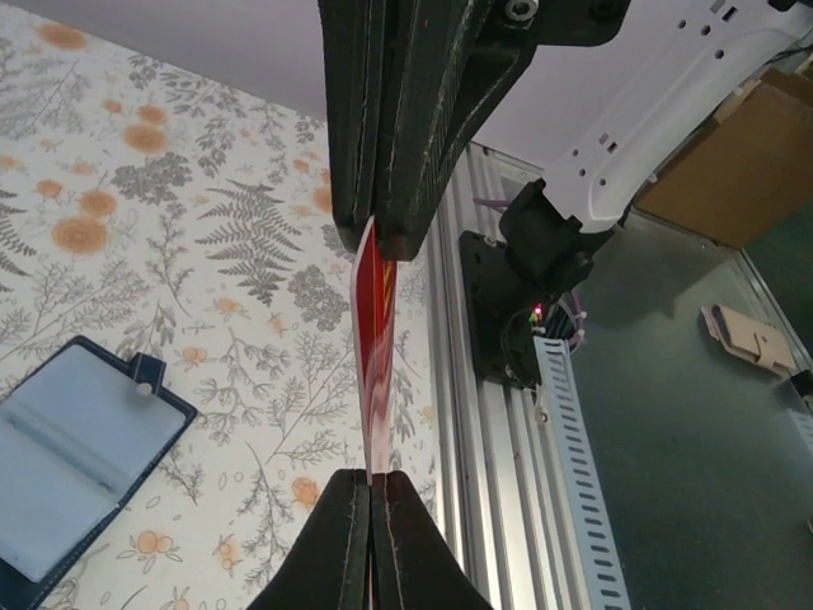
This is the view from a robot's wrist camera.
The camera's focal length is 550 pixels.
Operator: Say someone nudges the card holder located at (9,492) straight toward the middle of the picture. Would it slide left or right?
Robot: right
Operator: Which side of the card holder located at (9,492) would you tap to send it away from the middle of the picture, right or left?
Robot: right
